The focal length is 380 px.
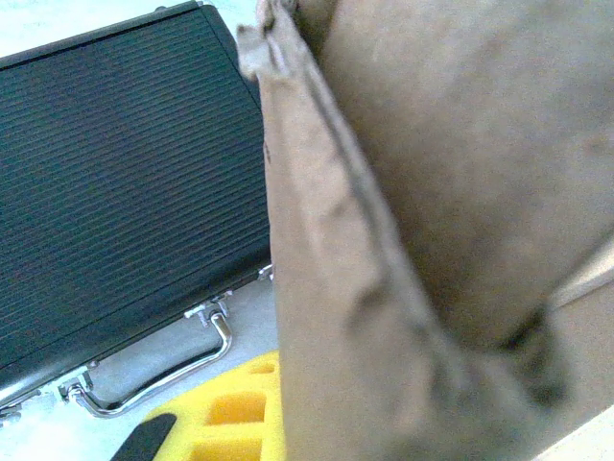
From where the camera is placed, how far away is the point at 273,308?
0.29 meters

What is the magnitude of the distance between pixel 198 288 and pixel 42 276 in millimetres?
86

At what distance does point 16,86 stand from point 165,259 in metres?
0.15

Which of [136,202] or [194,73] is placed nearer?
[136,202]

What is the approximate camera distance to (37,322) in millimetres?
205

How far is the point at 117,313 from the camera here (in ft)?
0.70

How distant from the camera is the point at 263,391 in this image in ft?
0.23

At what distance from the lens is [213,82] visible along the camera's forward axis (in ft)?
0.85

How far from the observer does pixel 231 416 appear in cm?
7.1

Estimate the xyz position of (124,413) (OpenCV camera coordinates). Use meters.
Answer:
(-0.121, 0.124, 0.254)

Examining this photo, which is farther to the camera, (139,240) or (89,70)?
(89,70)

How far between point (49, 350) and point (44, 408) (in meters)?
0.08

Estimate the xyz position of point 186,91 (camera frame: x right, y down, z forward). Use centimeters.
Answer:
(-7.8, -9.5, 25.4)

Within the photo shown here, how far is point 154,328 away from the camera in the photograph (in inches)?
9.37

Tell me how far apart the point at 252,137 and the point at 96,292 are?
0.13 metres

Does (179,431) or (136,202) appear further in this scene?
(136,202)

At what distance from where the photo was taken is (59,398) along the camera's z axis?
0.23m

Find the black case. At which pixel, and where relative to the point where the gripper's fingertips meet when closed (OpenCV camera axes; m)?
[125, 192], offset (-0.109, -0.059, 0.137)
